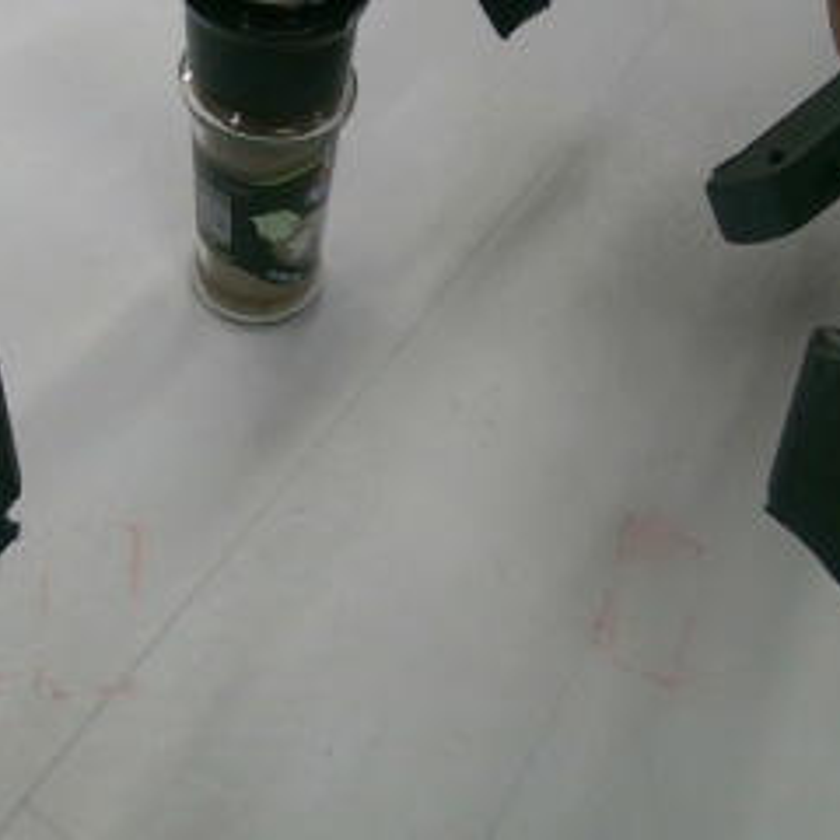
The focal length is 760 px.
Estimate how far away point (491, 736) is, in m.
0.189
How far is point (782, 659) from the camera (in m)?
0.209
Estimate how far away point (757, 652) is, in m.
0.209
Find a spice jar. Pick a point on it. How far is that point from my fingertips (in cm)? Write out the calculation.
Where the fingertips would meet: at (380, 387), depth ~ 10.8 cm
Spice jar: at (267, 61), depth ~ 15.9 cm
Forward = object depth - fingertip depth = 15.9 - 10.8 = 5.1 cm
Right of the fingertips ~ -2.1 cm
Down from the fingertips ~ -7.1 cm
Total distance = sqrt(forward**2 + right**2 + down**2) = sqrt(5.1**2 + (-2.1)**2 + (-7.1)**2) = 9.0 cm
